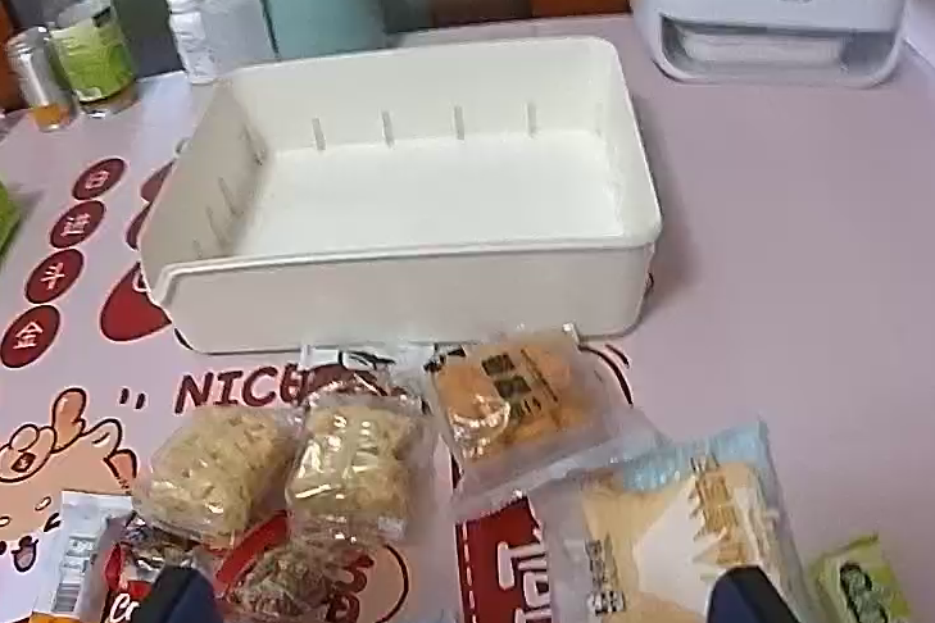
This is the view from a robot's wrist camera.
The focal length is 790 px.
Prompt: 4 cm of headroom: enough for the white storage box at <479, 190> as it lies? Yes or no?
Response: No

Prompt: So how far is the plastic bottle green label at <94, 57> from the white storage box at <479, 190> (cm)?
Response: Roughly 44.8 cm

